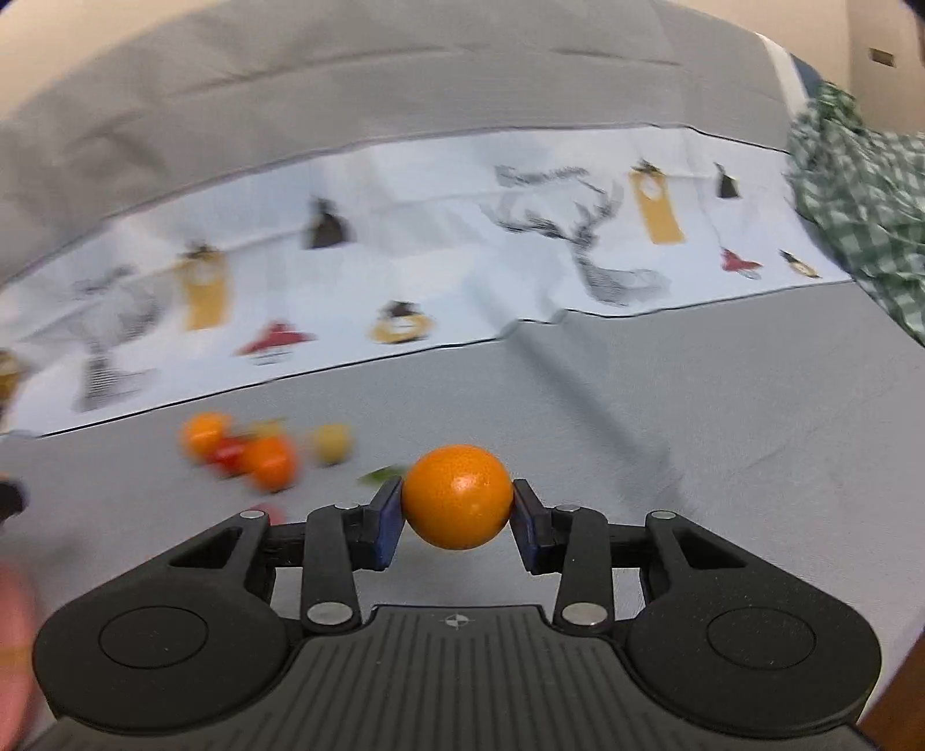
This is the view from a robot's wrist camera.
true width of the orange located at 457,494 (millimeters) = 33
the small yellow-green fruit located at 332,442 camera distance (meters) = 0.295
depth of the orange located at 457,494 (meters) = 0.119
